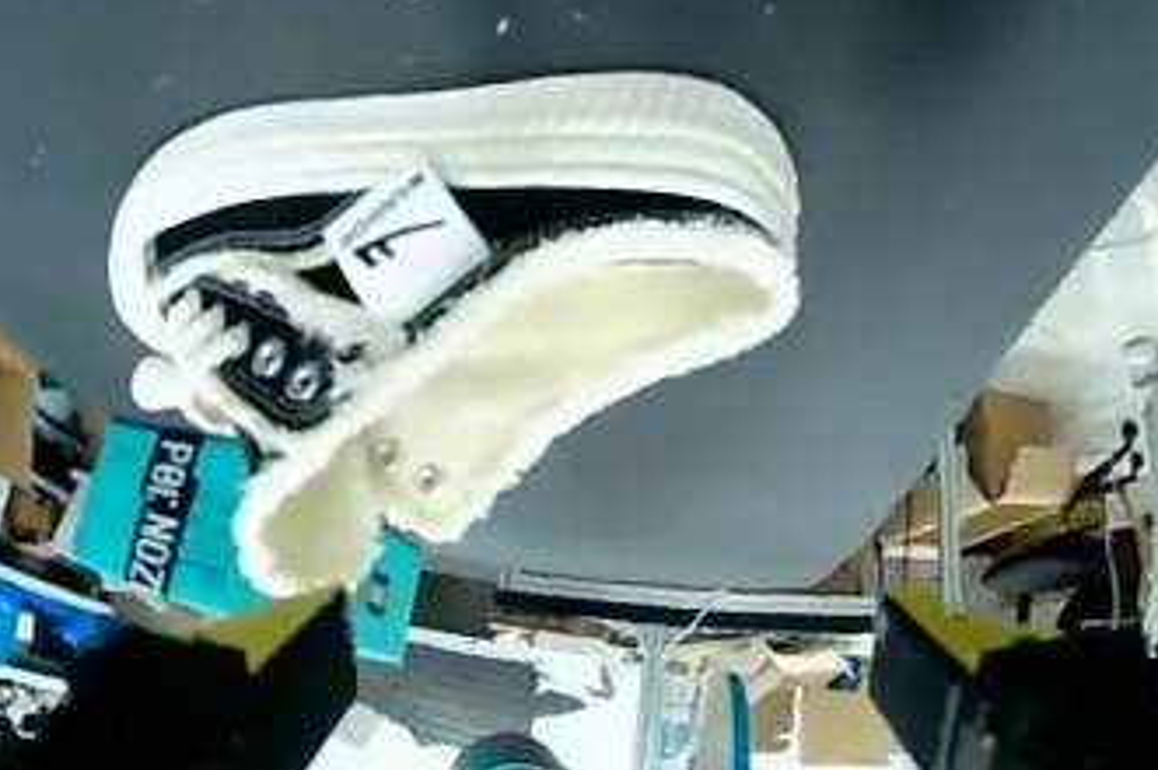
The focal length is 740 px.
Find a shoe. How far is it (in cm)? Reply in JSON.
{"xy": [393, 292], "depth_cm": 18.0}
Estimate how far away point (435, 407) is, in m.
0.237
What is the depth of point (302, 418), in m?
0.171
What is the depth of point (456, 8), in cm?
17.4
